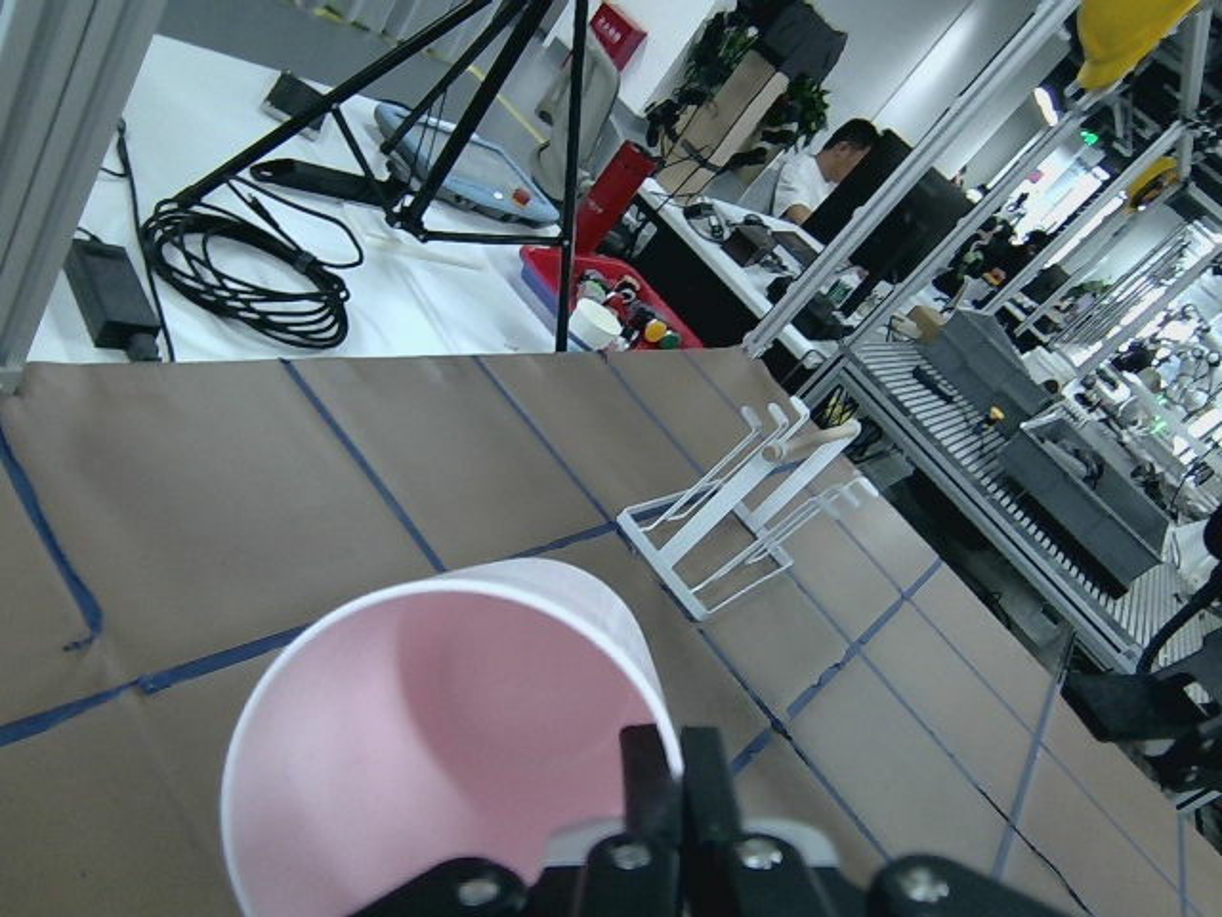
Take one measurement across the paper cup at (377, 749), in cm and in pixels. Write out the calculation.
Physical size ≈ 7.7 cm
Edges: (223, 780), (660, 693)
Size in the image = √((660 - 223)² + (780 - 693)²) = 446 px
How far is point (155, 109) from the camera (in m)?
1.041
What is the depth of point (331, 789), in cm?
18.1
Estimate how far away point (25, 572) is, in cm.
47.1
